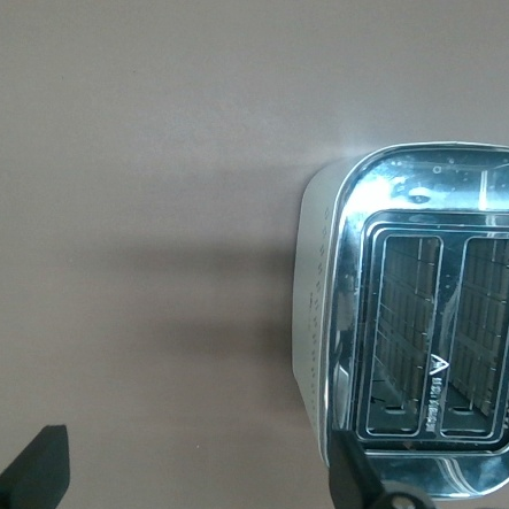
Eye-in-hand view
<question>how far to the toaster near x=449, y=323 from gripper tips in each direction
(1) right 15.7 centimetres; up 1.4 centimetres; forward 13.3 centimetres
(2) left 15.7 centimetres; up 1.4 centimetres; forward 13.3 centimetres</question>
<answer>1</answer>
